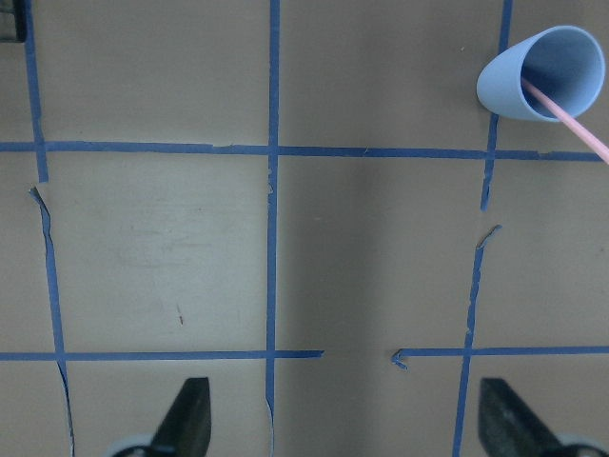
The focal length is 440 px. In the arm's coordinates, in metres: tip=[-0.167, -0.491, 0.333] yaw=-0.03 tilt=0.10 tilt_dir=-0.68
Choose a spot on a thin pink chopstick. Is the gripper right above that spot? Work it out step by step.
Thin pink chopstick: at (565, 118)
Where the gripper would land: (297, 230)
Gap right in the image ≈ 0.226 m
Gap up in the image ≈ 0.110 m
Image right, in the arm's axes = (cos(yaw), sin(yaw)) = (cos(-0.03), sin(-0.03)) = (1.000, -0.030)
Image up, in the arm's axes = (-sin(yaw), cos(yaw)) = (0.030, 1.000)
Move = gap right * image right + gap up * image up = 0.226 * (1.000, -0.030) + 0.110 * (0.030, 1.000) = (0.229, 0.103) m
New position = tip + move = (-0.167, -0.491) + (0.229, 0.103) = (0.062, -0.388) m
Length of the move = sqrt(0.229^2 + 0.103^2) = 0.251 m
Lined up (within 0.02 m)? 0.251 >= 0.02, so no
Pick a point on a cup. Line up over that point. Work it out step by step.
Cup: at (561, 61)
Where the gripper would land: (297, 230)
Gap right in the image ≈ 0.251 m
Gap up in the image ≈ 0.166 m
Image right, in the arm's axes = (cos(yaw), sin(yaw)) = (cos(-0.03), sin(-0.03)) = (1.000, -0.030)
Image up, in the arm's axes = (-sin(yaw), cos(yaw)) = (0.030, 1.000)
Move = gap right * image right + gap up * image up = 0.251 * (1.000, -0.030) + 0.166 * (0.030, 1.000) = (0.256, 0.158) m
New position = tip + move = (-0.167, -0.491) + (0.256, 0.158) = (0.089, -0.333) m
Length of the move = sqrt(0.256^2 + 0.158^2) = 0.301 m
Lined up before the move (within 0.02 m)? 0.301 >= 0.02, so no
